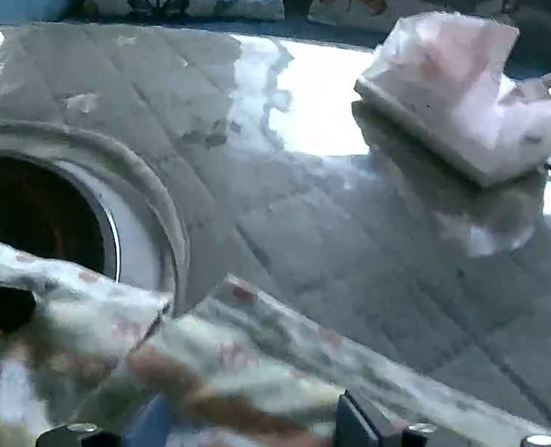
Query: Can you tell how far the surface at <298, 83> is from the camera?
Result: ~14.5 in
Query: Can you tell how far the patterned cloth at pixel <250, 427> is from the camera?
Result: ~6.1 in
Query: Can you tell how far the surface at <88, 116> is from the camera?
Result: ~12.8 in
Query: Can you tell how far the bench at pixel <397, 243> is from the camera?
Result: ~9.4 in
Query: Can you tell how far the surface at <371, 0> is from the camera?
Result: ~59.7 in
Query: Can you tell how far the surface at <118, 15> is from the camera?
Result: ~59.0 in
